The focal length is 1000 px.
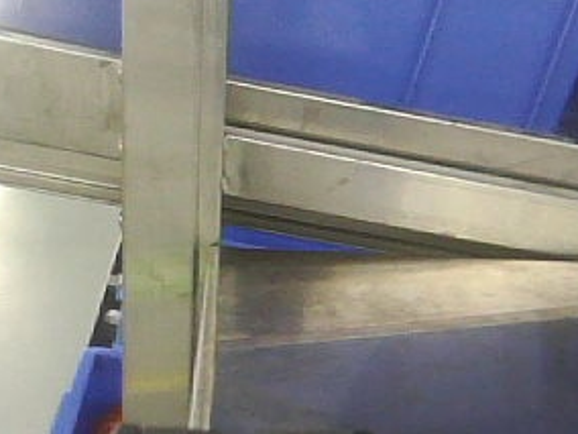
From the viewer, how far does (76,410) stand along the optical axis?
116.1 centimetres

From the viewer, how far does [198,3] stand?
57.8cm

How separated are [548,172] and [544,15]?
12.0 cm

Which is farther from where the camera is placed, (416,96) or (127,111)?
(416,96)

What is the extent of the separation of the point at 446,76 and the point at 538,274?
0.576 feet

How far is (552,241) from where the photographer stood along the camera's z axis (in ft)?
2.206

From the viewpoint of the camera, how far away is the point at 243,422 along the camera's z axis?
420 millimetres

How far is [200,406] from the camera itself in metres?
0.436

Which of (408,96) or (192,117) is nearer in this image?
(192,117)

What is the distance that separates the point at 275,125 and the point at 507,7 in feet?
0.661

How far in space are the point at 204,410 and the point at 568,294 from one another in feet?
0.874

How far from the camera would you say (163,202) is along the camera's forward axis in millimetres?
608

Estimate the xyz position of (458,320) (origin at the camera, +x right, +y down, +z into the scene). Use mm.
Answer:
(91, 56, 547)

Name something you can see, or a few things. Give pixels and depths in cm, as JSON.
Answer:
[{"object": "shelf post", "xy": [178, 104], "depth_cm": 59.3}]

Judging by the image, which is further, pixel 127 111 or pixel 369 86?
pixel 369 86

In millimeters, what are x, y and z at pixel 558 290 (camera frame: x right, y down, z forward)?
(158, 44, 609)

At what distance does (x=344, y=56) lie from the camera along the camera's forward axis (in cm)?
72.6

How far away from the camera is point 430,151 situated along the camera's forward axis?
68.4 cm
